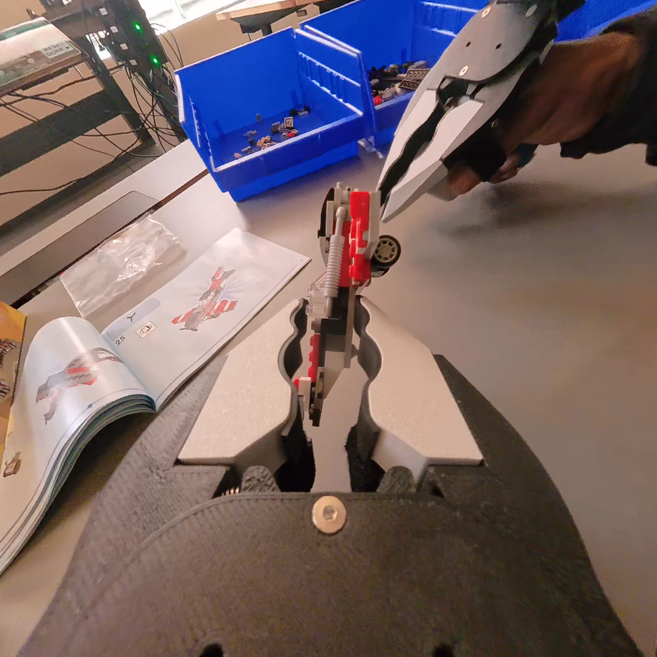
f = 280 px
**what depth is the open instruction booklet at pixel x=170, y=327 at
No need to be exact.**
0.27 m.

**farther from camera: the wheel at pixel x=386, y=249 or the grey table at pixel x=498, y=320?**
The grey table.

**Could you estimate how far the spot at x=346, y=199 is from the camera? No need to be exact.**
0.13 m.

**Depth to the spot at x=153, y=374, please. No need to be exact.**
0.24 m.

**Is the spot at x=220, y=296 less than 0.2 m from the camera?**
No.

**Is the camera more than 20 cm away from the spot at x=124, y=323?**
Yes.

